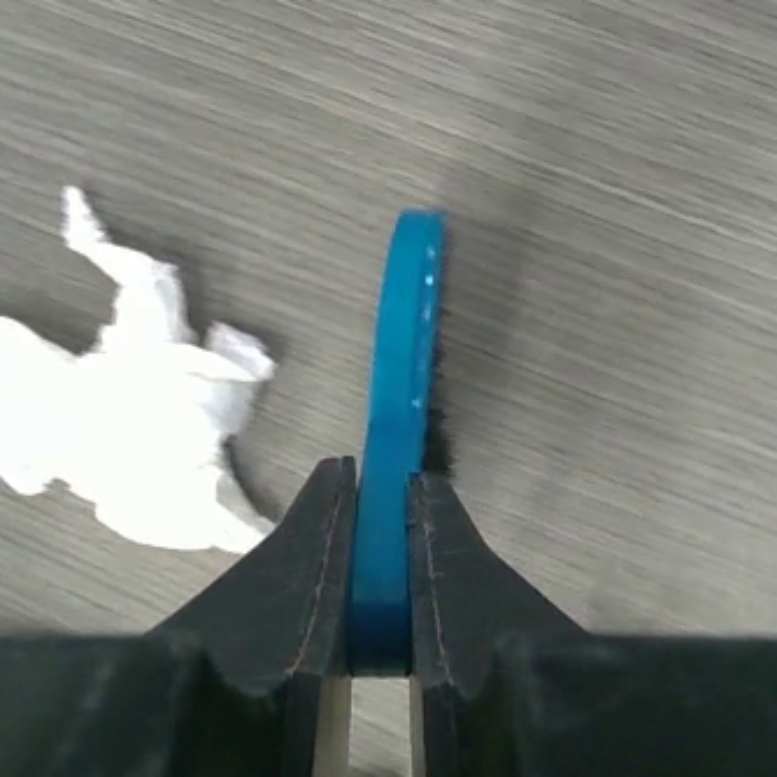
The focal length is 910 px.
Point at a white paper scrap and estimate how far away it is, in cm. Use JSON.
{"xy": [124, 422], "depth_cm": 27.0}
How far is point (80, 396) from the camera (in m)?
0.275
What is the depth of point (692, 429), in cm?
25.3
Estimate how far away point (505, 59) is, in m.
0.252
